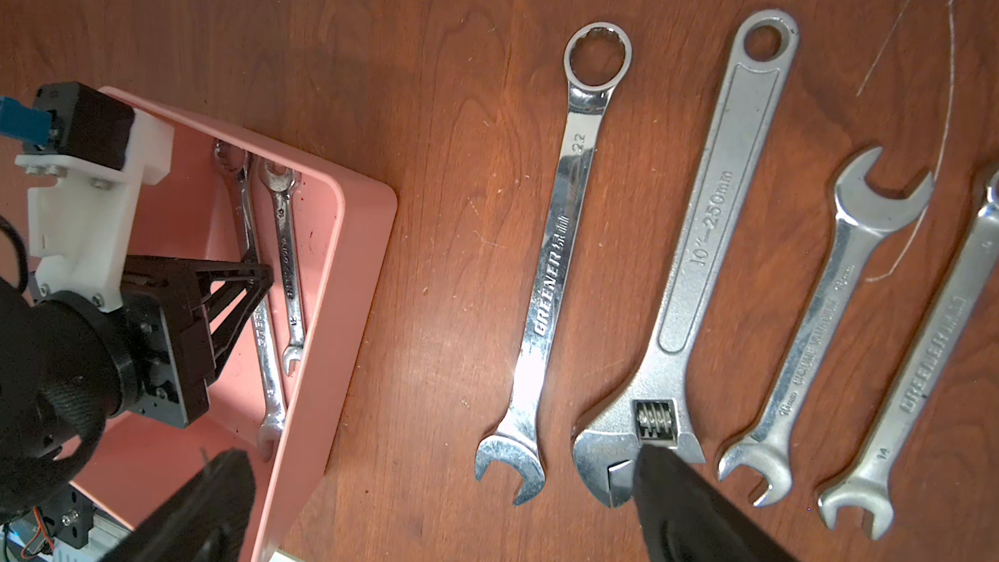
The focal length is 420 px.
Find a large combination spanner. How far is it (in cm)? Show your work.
Pixel: (562, 253)
Edge pixels: (510, 467), (602, 22)
Apparent size = sqrt((602 - 510)^2 + (467 - 22)^2) = 454 px
Actual size: about 23.8 cm
Depth = focal length * actual size / apparent size = 420 * 23.8 / 454 = 22.0 cm
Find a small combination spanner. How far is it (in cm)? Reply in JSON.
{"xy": [930, 336], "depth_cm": 18.5}
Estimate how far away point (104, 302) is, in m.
0.190
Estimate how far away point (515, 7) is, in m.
0.224
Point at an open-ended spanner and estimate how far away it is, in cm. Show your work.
Pixel: (822, 317)
Edge pixels: (749, 467), (880, 196)
Apparent size = sqrt((880 - 749)^2 + (467 - 196)^2) = 301 px
Actual size: about 13.5 cm
Depth = focal length * actual size / apparent size = 420 * 13.5 / 301 = 18.8 cm
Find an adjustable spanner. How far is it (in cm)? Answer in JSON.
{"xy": [707, 233], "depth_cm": 20.3}
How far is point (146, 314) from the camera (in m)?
0.194
